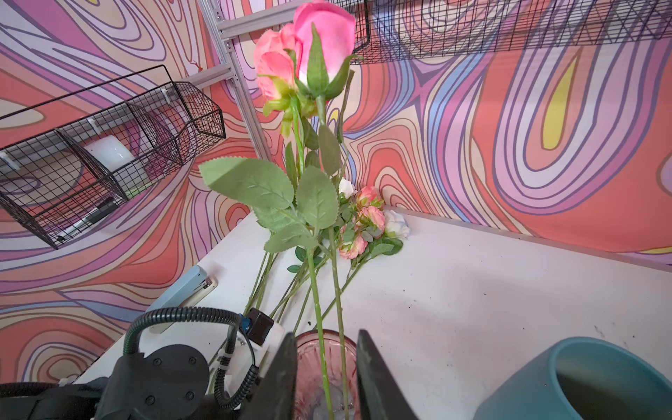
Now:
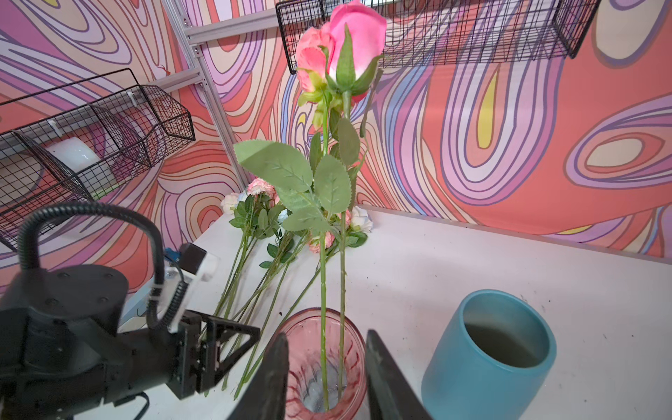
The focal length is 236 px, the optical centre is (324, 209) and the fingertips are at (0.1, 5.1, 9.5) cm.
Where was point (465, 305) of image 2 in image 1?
[558, 353]
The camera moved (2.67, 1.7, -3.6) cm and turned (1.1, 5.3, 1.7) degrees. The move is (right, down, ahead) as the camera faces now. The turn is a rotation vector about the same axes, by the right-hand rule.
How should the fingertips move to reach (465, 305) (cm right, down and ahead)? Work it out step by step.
Same point in image 1: (558, 353)
Lens distortion: small
Without the rotation = (558, 353) rotated by (-1.1, -5.3, -1.7) degrees = (524, 341)
Shift in x = 524 - 465 = 59 px
Pixels from centre = 524 - 324 = 200 px
Depth = (focal length × move right - pixels from centre × move ahead) / shift = (236 × 2.67 - 200 × (-3.6)) / 59 = (630.12 - (-720)) / 59 = 1350.12 / 59 = 22.9 cm
Right of the camera ≈ 13.8 cm
Down from the camera ≈ 8.7 cm
Offset = (right, down, depth) - fingertips = (13.8, 8.7, 22.9) - (0.1, 5.1, 9.5) = (13.7, 3.6, 13.4) cm
Is that point where the fingertips would close? no
